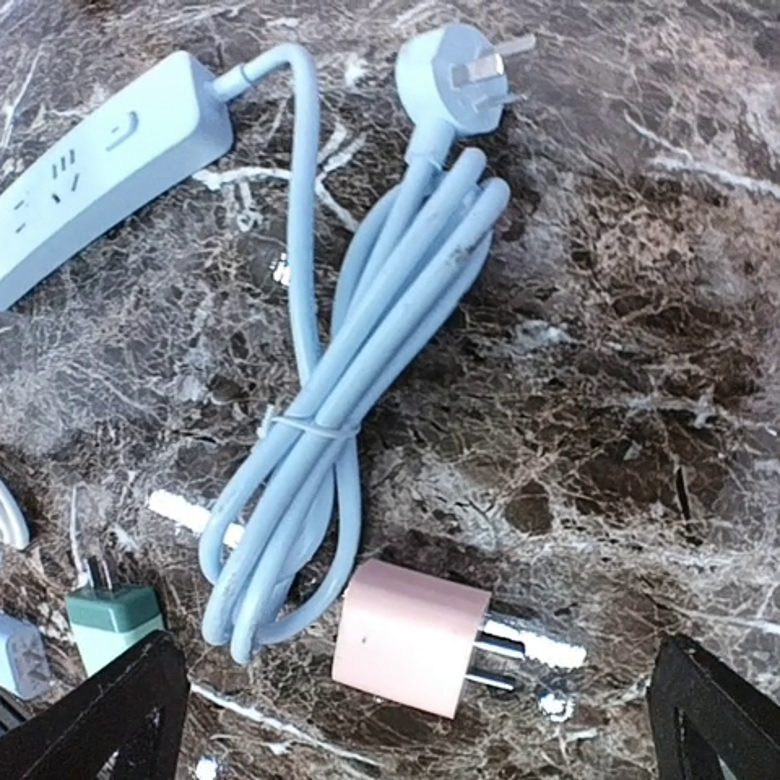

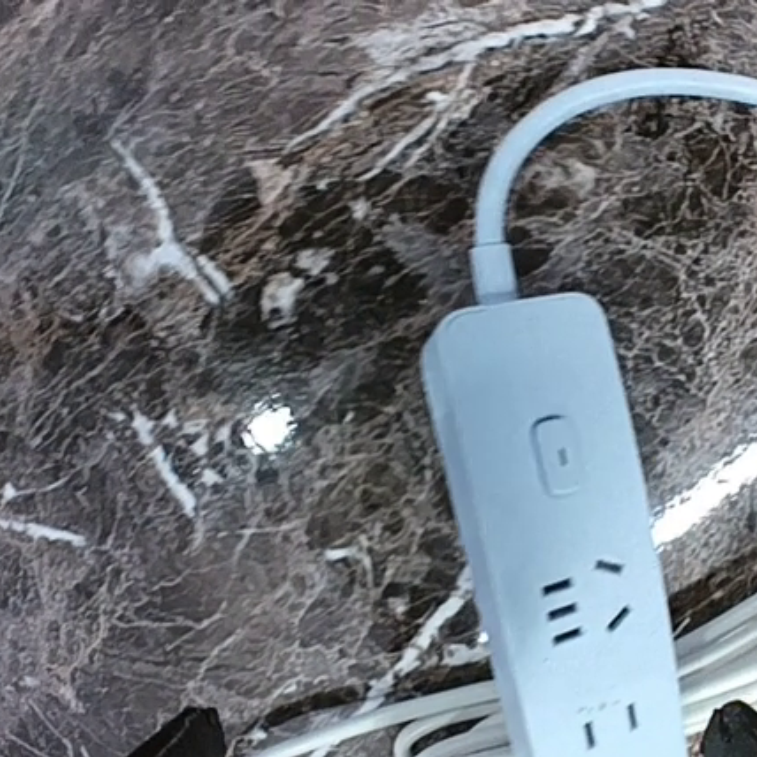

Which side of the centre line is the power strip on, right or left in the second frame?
right

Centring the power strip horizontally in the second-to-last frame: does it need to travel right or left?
right

